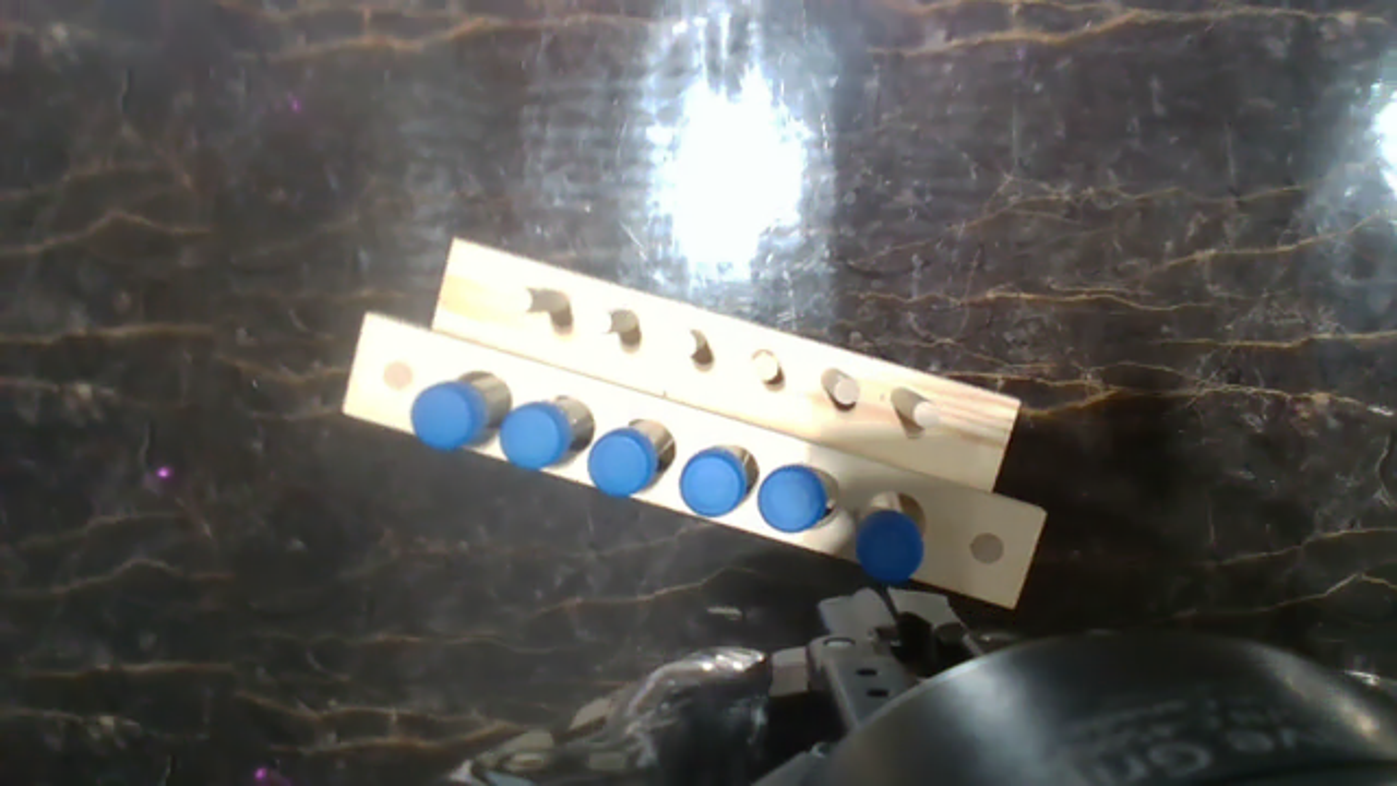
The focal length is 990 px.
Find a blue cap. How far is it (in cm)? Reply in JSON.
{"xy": [889, 549], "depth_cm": 30.2}
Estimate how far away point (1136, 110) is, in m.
0.389
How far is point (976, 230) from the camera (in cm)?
39.8
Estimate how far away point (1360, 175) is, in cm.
38.7
